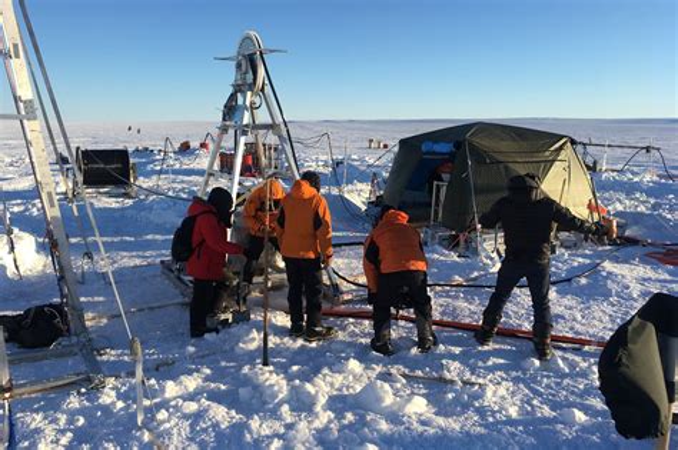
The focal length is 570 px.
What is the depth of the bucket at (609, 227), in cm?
567.6
